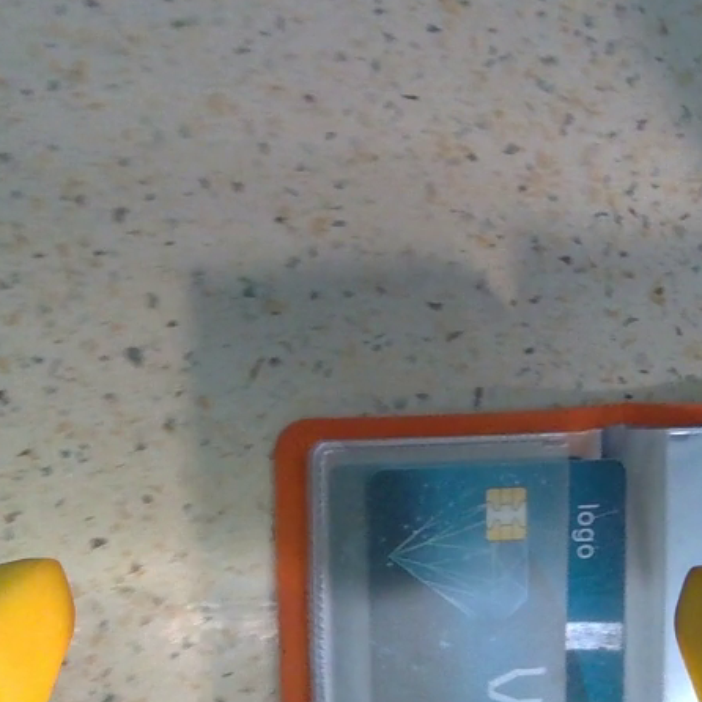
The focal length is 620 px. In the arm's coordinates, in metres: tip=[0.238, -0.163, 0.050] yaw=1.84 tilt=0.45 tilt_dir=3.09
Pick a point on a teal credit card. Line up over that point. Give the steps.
Teal credit card: pixel (490, 602)
Going straight down, the gripper lands at: (347, 529)
Error right in the picture ≈ 0.029 m
Error up in the picture ≈ -0.015 m
Picture right, in the arm's axes = (cos(yaw), sin(yaw)) = (cos(1.84), sin(1.84)) = (-0.266, 0.964)
Picture up, in the arm's axes = (-sin(yaw), cos(yaw)) = (-0.964, -0.266)
Move = error right × picture right + error up × picture up = 0.029 × (-0.266, 0.964) + (-0.015) × (-0.964, -0.266) = (0.007, 0.032) m
Target = tip + move = (0.238, -0.163) + (0.007, 0.032) = (0.245, -0.131) m
Length of the move = √(0.007² + 0.032²) = 0.033 m
Already lined up (within 0.02 m)? 0.033 ≥ 0.02, so no
